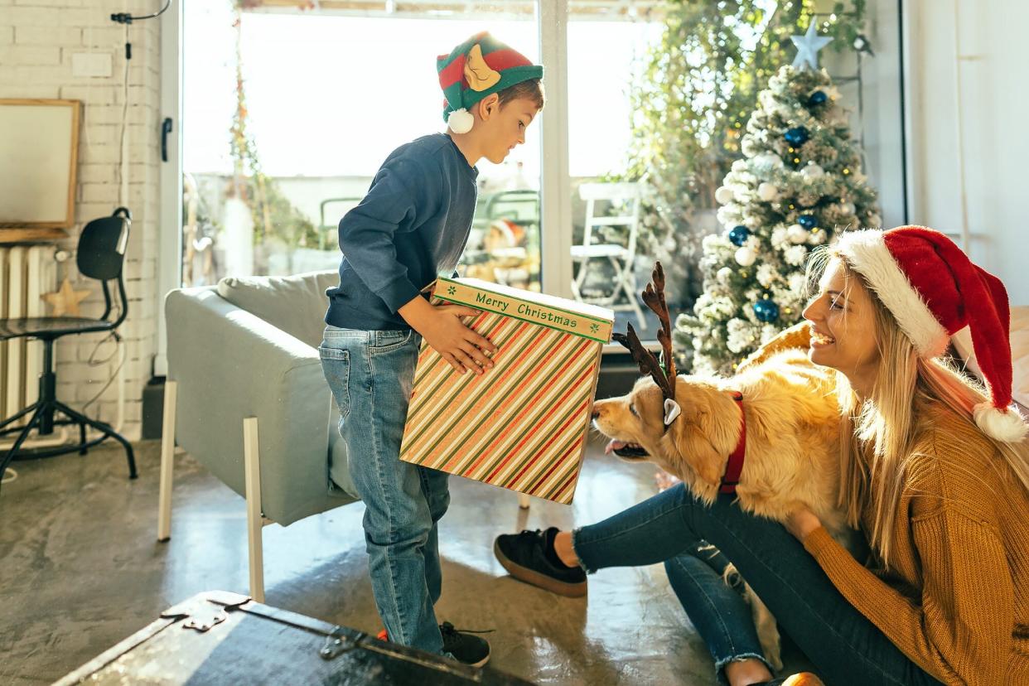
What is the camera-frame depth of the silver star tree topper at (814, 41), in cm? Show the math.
Edge pixels: (813, 17), (813, 69)
Actual size across the line of sight ≈ 24.8 cm
Size in the image = 69 - 17 = 52 px
Focal length ≈ 780 px
Depth = focal length × actual size / size in the image = 780 × 24.8 / 52 = 372.0 cm
